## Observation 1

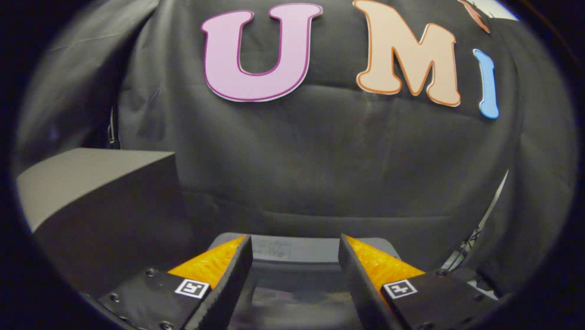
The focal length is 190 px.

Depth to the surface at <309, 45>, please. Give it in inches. 13.1 inches
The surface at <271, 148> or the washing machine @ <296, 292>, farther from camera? the surface at <271, 148>
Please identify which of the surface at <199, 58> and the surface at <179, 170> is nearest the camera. the surface at <199, 58>
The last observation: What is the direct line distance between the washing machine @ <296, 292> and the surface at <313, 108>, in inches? 15.9 inches
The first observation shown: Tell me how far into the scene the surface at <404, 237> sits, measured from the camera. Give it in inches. 20.0 inches
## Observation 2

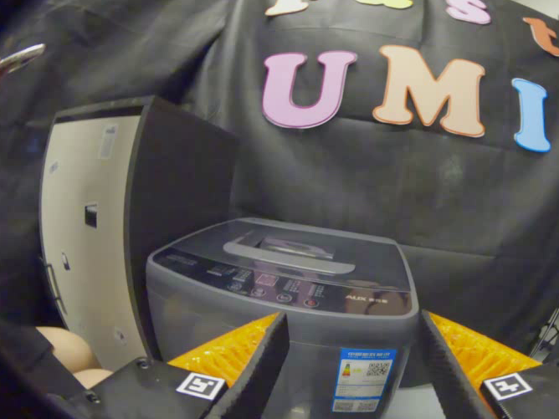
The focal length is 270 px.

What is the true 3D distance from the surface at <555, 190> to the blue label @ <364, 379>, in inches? 33.0 inches
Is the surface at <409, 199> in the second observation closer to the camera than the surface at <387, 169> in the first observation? no
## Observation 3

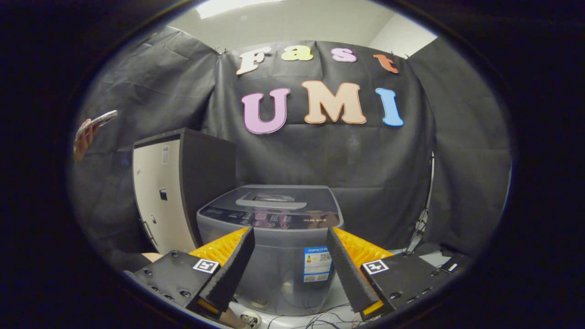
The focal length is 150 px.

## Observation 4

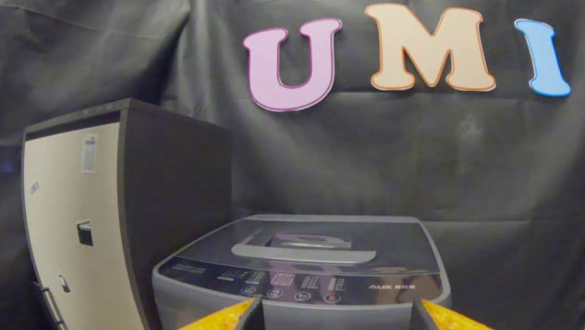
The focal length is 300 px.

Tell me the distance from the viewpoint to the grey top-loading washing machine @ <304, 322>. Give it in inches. 8.7 inches
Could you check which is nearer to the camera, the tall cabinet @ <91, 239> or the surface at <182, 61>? the tall cabinet @ <91, 239>
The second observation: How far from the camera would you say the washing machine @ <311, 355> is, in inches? 8.7 inches
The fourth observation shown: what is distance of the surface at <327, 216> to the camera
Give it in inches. 24.5 inches
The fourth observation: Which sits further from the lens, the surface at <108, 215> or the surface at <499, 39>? the surface at <499, 39>
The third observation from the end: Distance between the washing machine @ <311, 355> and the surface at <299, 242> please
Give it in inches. 11.3 inches
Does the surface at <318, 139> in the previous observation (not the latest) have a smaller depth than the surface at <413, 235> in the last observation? no
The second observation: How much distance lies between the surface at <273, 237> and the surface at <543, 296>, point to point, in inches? 35.5 inches
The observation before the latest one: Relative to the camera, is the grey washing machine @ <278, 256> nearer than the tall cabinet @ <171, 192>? yes
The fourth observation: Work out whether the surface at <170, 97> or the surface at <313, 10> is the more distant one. the surface at <170, 97>
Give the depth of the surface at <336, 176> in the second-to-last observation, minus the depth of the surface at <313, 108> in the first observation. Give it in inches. 13.6 inches
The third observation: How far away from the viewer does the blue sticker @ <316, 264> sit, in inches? 8.9 inches
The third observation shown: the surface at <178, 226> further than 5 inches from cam yes
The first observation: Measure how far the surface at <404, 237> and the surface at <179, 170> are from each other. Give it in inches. 29.3 inches
